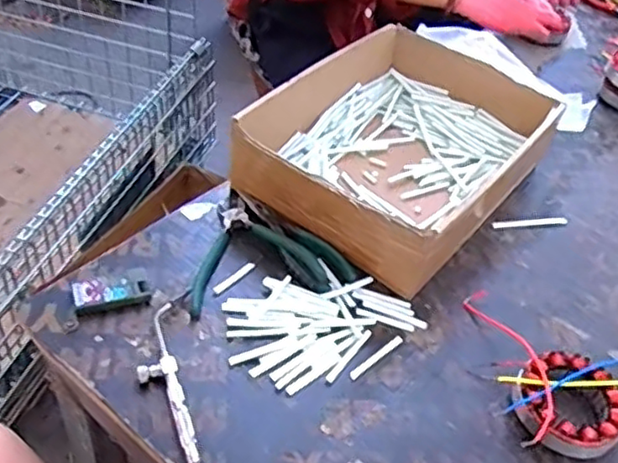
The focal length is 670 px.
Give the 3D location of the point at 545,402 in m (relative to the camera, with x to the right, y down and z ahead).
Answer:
(0.188, 0.136, 0.546)

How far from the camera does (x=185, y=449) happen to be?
50.4 cm

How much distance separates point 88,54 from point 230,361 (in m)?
1.120

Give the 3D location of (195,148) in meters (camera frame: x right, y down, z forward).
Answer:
(-0.241, -0.175, 1.417)

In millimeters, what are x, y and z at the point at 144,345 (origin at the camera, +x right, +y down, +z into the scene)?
(-140, 98, 574)

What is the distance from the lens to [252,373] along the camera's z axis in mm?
567

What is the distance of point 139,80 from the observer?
1473 millimetres

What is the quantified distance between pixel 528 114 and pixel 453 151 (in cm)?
11.9

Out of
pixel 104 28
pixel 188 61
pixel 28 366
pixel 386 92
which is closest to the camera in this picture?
pixel 386 92

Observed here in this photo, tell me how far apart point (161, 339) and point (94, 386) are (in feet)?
0.215

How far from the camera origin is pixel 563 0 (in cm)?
105.9

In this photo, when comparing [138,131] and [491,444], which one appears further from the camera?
[138,131]

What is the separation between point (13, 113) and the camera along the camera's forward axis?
1.521m

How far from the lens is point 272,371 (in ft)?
1.872

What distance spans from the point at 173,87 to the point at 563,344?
866mm

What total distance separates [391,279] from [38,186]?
3.201 ft

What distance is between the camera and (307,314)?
24.06 inches

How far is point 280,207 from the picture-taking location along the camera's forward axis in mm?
682

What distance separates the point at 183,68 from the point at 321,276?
0.772 m

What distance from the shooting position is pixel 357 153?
2.607 feet

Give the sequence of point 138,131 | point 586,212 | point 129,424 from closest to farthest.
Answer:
point 129,424
point 586,212
point 138,131

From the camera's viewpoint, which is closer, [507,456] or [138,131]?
[507,456]

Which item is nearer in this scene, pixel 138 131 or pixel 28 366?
pixel 28 366
